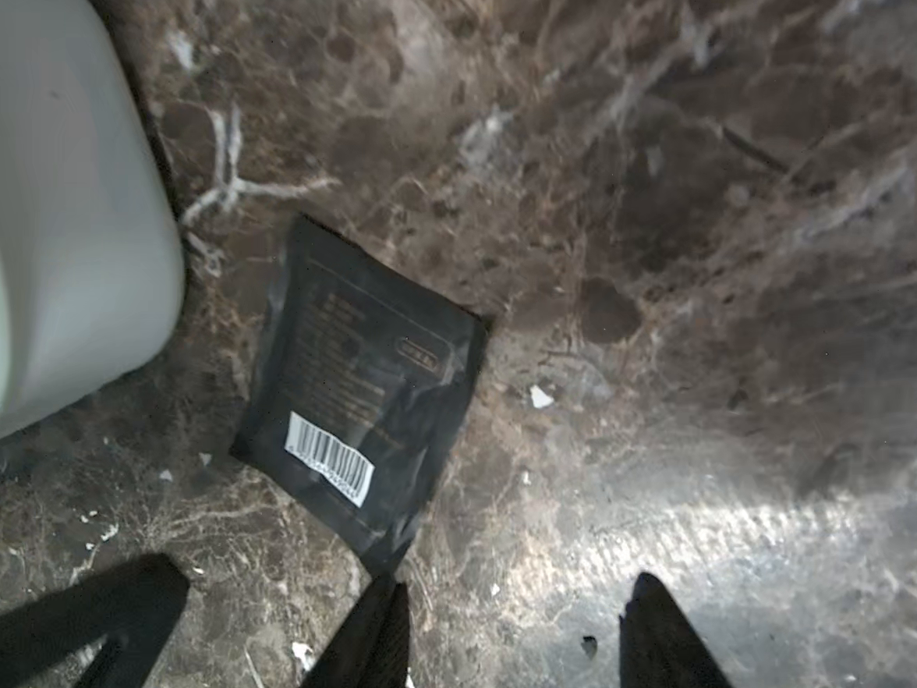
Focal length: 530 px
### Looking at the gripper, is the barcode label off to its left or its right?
Left

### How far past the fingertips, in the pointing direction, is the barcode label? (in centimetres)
7.7 centimeters

